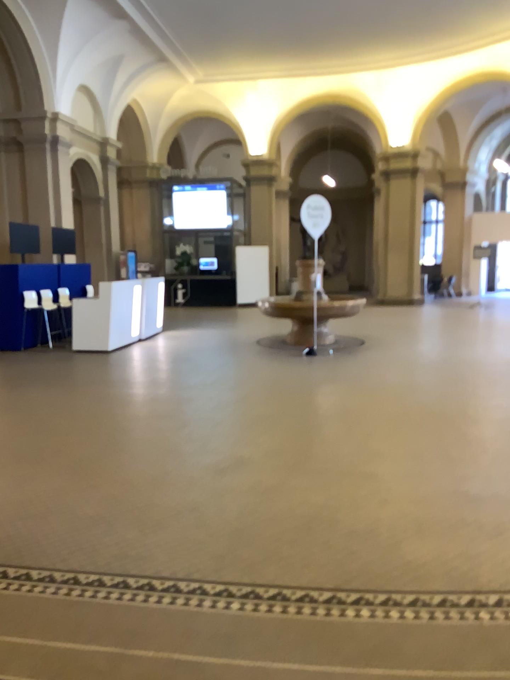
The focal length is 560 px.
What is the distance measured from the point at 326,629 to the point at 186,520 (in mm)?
1190

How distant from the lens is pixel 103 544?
2971 millimetres

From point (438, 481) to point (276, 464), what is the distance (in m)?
1.14

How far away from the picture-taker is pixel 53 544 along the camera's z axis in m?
2.97

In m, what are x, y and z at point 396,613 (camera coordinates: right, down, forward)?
(0.61, 1.21, 2.39)

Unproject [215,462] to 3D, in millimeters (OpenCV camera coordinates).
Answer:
(-292, 975, 4180)

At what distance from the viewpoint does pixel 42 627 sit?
2301 millimetres

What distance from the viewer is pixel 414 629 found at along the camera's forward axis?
228 cm

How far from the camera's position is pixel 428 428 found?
4906mm

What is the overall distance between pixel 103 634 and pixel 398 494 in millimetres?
2061

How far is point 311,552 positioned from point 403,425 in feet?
7.77

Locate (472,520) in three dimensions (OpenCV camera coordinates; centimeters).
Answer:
(127, 109, 323)

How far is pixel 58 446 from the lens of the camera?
14.8 ft

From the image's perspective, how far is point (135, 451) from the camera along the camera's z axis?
14.4ft

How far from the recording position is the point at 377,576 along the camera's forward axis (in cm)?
267

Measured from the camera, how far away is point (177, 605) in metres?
2.45
